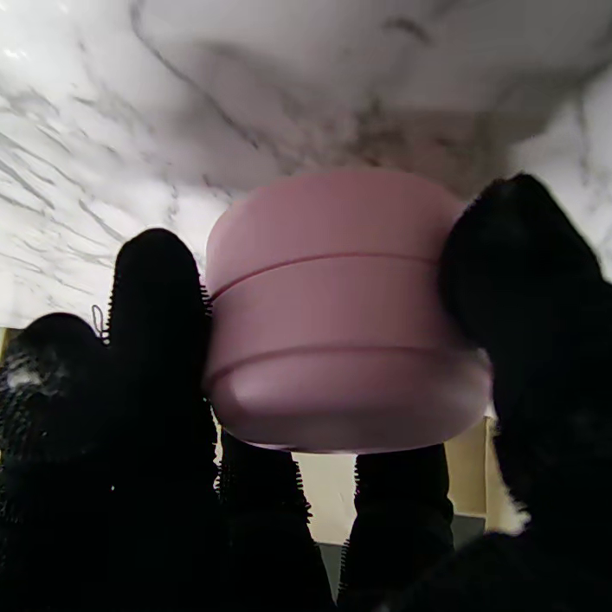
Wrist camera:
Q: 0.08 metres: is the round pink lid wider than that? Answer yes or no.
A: No
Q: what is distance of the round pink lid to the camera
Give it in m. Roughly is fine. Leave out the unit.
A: 0.08
